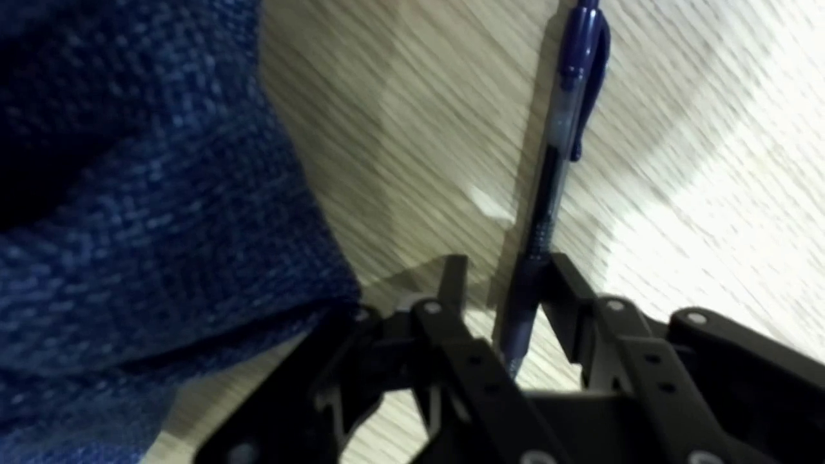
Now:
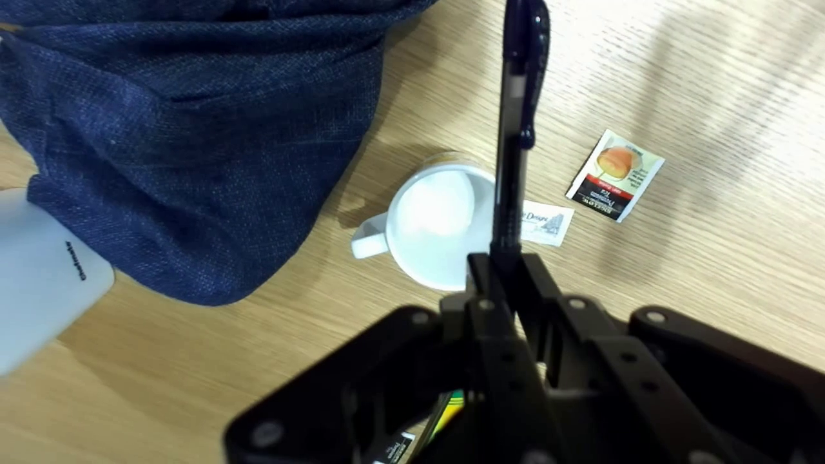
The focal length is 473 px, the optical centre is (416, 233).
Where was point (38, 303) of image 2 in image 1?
out of view
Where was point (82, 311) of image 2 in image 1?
out of view
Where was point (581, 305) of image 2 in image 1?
on the gripper
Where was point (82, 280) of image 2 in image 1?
out of view
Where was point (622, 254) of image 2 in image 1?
out of view
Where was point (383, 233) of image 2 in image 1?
out of view
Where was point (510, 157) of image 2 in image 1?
moved
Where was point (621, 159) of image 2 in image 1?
out of view
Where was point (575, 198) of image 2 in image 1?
out of view
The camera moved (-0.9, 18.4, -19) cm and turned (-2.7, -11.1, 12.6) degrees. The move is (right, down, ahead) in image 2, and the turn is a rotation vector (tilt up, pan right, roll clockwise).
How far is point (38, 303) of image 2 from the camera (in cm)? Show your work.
Match in image 1: out of view, so can't triangulate
Depth ~ 36.0 cm
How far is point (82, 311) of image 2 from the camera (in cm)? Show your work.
Match in image 1: out of view, so can't triangulate
Depth ~ 41.2 cm
